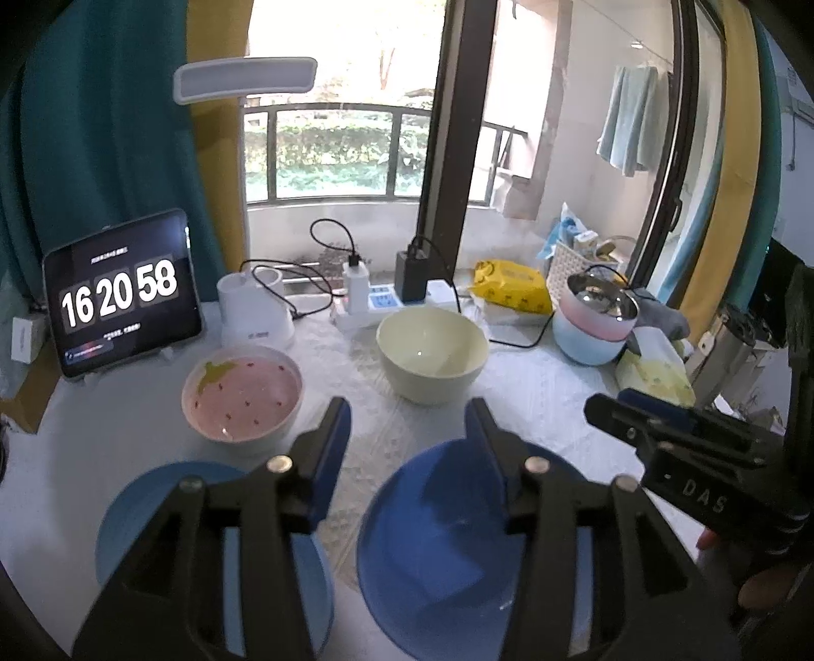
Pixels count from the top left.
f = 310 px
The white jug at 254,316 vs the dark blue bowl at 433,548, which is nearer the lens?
The dark blue bowl.
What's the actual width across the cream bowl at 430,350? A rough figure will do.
Approx. 0.12 m.
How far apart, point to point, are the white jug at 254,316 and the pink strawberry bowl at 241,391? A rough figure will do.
Approx. 0.12 m.
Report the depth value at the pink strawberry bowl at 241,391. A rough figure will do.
Approx. 0.29 m.
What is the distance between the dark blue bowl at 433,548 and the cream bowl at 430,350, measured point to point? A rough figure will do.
Approx. 0.23 m.
